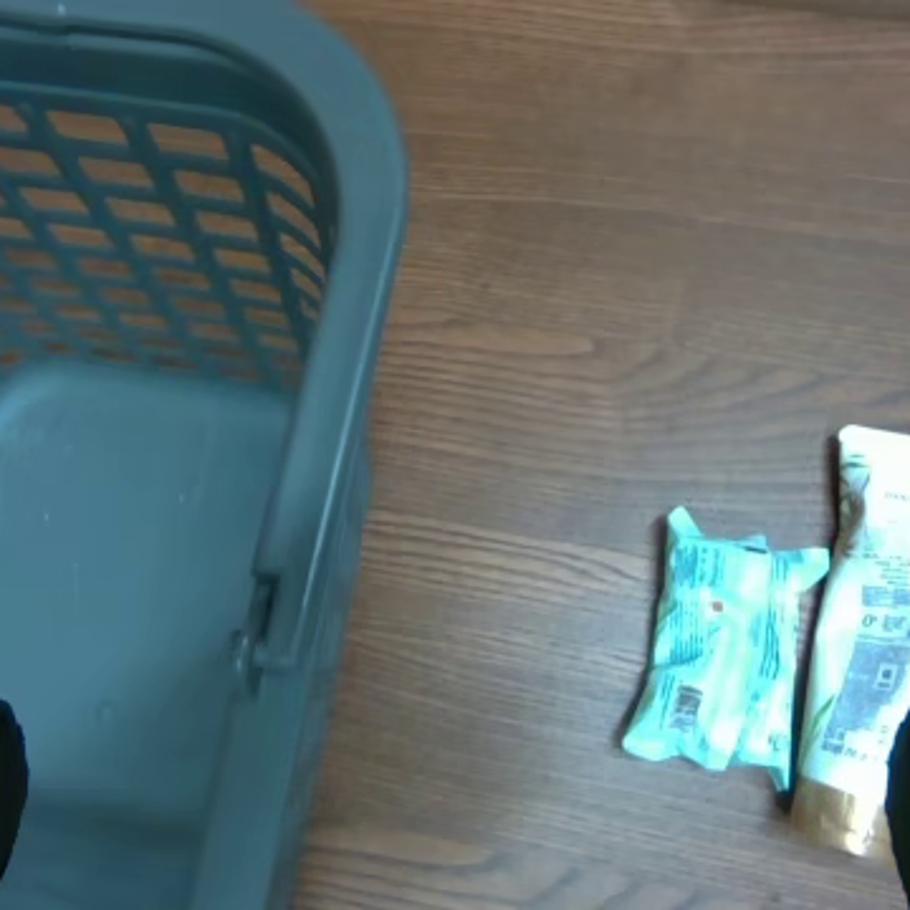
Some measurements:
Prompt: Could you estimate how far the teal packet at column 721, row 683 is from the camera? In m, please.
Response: 0.401 m.

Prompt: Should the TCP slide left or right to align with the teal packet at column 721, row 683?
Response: Right.

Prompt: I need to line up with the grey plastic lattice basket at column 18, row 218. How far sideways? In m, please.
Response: 0.168 m to the left.

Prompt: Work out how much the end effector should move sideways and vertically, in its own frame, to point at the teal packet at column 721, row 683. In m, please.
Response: 0.135 m to the right / 0.204 m down.

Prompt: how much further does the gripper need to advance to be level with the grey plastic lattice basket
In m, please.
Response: 0.258 m.

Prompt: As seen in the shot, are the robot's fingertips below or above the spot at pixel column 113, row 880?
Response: Above.

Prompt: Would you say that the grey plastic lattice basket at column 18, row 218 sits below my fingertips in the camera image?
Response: No.

